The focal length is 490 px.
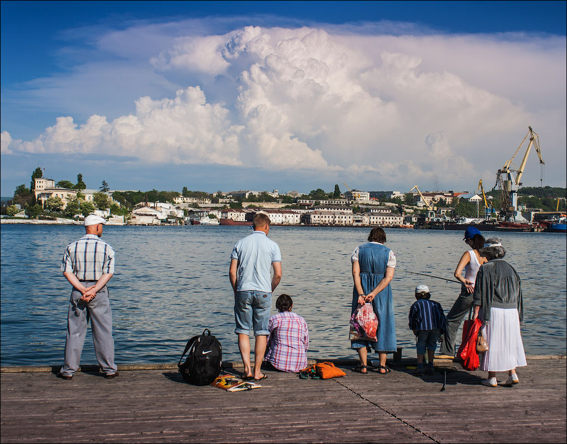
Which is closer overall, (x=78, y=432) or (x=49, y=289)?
(x=78, y=432)

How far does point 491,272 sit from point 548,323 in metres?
13.7

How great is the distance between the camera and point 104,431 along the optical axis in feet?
14.3

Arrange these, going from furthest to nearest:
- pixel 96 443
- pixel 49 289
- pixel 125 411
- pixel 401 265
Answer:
pixel 401 265, pixel 49 289, pixel 125 411, pixel 96 443

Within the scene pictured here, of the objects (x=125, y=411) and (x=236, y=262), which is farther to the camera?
(x=236, y=262)

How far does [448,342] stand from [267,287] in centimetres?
283

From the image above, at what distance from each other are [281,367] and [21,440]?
10.5 ft

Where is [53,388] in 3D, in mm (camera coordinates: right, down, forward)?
(-2614, 1895, 5547)

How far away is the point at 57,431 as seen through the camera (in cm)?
432

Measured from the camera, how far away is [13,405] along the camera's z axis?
4949 mm

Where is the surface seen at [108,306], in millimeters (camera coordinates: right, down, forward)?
(-2227, 1076, 6207)

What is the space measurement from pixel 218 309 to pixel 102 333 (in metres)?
12.2

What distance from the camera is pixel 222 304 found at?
64.1ft

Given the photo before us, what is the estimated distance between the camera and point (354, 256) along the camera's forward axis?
6586 millimetres

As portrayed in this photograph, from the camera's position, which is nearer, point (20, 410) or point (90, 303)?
point (20, 410)

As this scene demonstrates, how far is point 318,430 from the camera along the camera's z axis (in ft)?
14.7

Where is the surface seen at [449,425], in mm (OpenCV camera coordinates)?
(1587, 1954, 4676)

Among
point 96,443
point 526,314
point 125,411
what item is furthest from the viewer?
point 526,314

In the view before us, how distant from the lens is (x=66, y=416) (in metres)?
4.69

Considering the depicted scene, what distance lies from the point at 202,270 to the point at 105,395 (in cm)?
2909

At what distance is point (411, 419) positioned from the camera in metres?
4.81

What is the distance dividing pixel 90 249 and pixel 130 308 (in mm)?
13292

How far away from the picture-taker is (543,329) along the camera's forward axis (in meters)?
16.1
